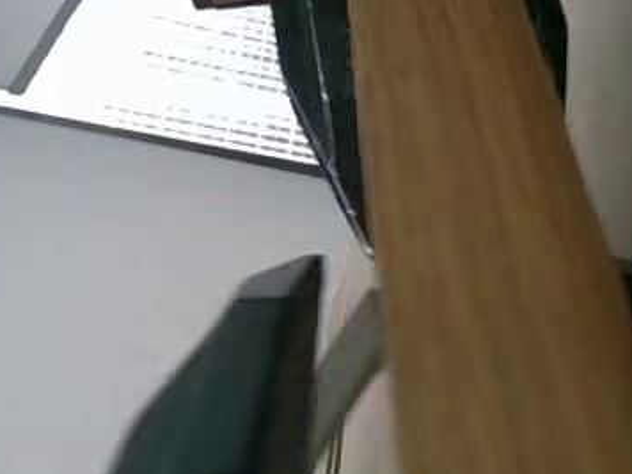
**I'd like the distance from the camera to the point located at x=492, y=350. (Unit: cm) No need to be exact. Digits only.**
8

**Quick one: depth of pixel x=260, y=331 (cm)? No need to be exact. Digits only.**
8

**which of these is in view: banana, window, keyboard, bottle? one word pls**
Window

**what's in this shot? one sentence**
A tilted close-up of a brown wood-grain surface on the right, with dark gripper-like parts at the bottom and a bright window with blinds in a pale grey wall at the upper left.

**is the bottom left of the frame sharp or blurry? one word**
Blurry

**how far is the point located at x=492, y=350 from pixel x=377, y=190 in real life
(Unit: cm) No need to be exact. Digits only.**
3

